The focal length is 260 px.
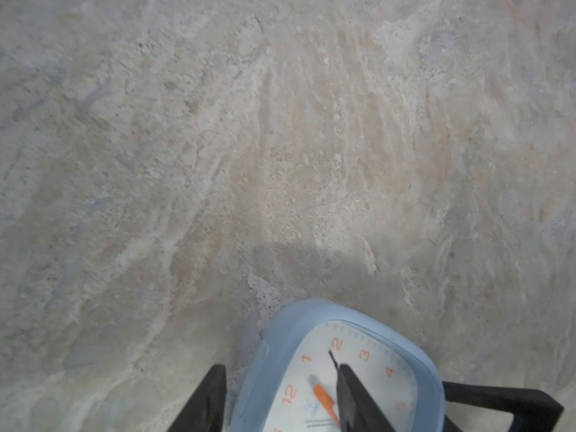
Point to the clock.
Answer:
(380, 353)

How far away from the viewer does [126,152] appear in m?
0.126

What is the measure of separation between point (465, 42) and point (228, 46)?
212 millimetres

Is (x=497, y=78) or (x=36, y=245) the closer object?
(x=36, y=245)

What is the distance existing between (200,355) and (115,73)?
0.446 ft

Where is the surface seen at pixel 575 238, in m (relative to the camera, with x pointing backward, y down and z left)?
(-0.288, 0.023, -0.307)

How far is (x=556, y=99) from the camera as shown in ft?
0.962

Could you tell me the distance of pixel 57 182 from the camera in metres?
0.114

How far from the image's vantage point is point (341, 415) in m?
0.078

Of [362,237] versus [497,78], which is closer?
[362,237]

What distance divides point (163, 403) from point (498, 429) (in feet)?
0.849

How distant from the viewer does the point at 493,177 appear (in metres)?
0.238

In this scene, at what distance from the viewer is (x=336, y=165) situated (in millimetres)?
172

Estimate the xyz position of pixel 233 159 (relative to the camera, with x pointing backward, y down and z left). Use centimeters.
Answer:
(-14.6, -2.9, 3.0)

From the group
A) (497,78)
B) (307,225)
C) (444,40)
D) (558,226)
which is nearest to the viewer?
(307,225)

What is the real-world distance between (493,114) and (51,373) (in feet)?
1.144

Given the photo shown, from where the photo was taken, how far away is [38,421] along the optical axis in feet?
0.338

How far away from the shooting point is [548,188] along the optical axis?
0.897ft
